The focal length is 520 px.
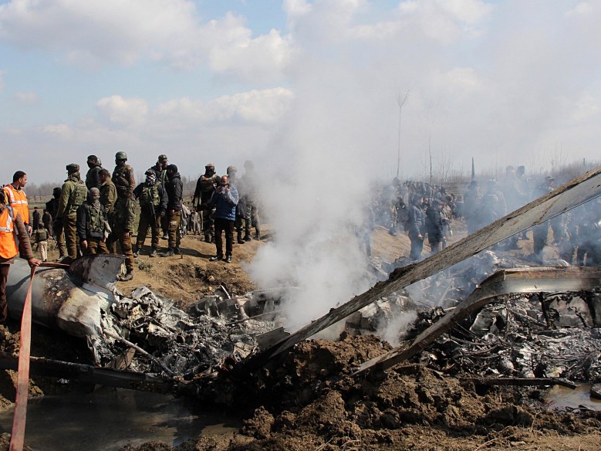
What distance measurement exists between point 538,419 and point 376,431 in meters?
1.41

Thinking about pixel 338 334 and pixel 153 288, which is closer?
pixel 338 334

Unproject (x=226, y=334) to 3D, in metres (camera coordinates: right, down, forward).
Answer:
(-1.05, 1.55, 7.27)

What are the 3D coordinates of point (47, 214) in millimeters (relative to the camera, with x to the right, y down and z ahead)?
(-7756, -341, 15503)

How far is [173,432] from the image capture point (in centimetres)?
525

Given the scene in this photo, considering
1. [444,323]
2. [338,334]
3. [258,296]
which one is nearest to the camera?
[444,323]

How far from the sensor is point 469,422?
4558 millimetres

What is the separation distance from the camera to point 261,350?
565 centimetres

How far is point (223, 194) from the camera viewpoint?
37.4 feet

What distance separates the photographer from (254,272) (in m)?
11.6

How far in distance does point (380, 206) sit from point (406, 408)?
1353 cm

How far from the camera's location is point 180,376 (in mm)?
5908

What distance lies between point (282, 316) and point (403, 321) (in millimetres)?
1900

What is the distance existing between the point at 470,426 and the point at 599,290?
1.58 meters

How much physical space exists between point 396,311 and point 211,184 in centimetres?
693

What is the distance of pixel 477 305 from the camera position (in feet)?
14.1

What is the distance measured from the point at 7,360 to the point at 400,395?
14.9ft

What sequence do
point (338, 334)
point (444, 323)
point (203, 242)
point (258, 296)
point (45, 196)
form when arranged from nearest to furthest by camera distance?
point (444, 323), point (338, 334), point (258, 296), point (203, 242), point (45, 196)

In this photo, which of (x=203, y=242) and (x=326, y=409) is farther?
(x=203, y=242)

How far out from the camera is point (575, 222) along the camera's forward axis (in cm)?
1353

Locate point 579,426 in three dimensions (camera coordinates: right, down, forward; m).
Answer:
(2.36, 1.71, 4.46)

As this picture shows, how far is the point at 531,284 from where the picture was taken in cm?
429

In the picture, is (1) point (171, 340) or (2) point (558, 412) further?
(1) point (171, 340)
